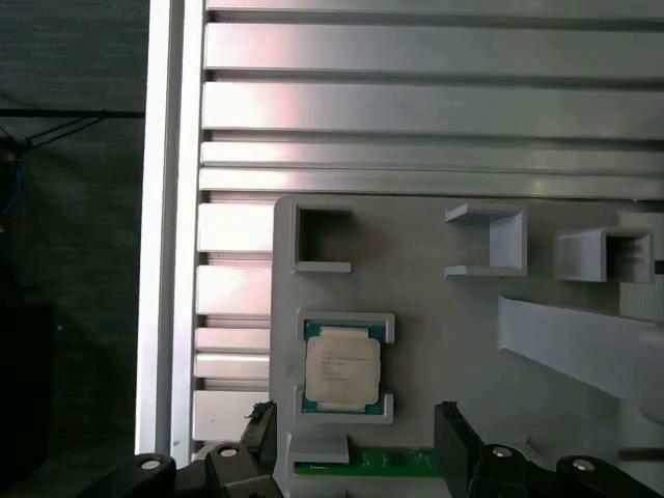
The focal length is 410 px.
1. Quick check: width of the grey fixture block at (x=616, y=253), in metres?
0.029 metres wide.
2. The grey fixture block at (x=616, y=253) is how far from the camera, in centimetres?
Estimated at 23.3 centimetres.
